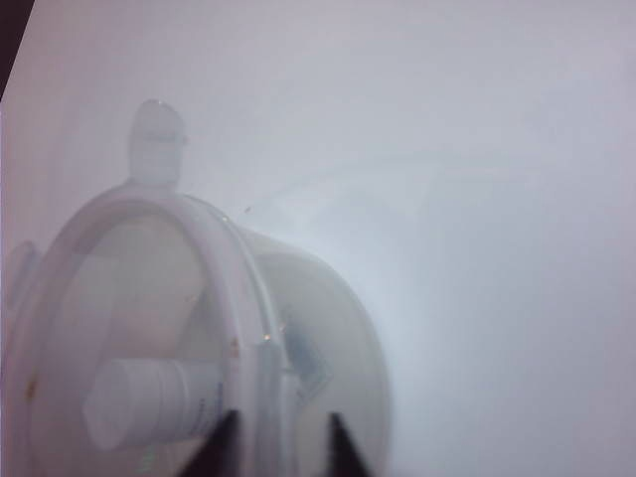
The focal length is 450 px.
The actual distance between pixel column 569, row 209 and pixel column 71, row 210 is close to 38.3 cm.
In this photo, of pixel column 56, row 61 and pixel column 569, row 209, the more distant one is pixel column 56, row 61.
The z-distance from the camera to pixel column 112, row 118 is 37.3 cm.
